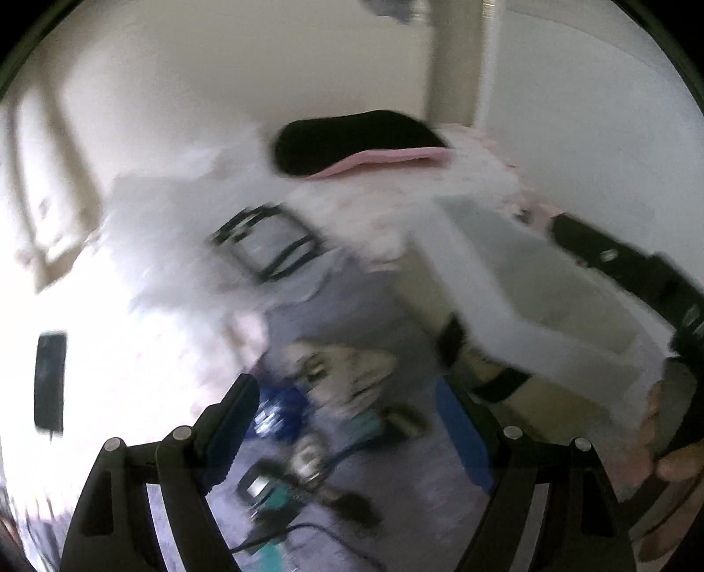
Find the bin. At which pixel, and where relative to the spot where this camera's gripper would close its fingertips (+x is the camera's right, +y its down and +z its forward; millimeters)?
(528, 282), offset (269, -71, 209)

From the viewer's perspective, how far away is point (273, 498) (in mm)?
220

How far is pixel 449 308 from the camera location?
276mm

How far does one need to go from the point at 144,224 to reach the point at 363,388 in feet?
1.033

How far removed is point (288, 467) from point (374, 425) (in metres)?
0.104

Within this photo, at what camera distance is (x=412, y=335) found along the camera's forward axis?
364 mm

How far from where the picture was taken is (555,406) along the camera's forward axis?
0.924 feet

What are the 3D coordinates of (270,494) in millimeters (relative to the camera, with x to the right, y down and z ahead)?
(-80, 195, 222)

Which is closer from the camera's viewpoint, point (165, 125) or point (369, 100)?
point (165, 125)

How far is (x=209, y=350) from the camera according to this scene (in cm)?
27.4

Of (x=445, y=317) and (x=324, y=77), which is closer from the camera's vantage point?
(x=445, y=317)

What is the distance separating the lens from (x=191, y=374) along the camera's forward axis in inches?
9.98

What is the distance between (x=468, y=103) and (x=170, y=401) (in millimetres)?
969

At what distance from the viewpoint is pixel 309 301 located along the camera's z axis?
390 millimetres

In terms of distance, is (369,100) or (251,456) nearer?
(251,456)

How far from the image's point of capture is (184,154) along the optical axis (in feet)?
1.321

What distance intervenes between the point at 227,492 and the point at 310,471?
0.102 metres

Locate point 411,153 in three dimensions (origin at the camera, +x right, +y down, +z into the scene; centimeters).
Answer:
(11.5, -28.1, 43.2)
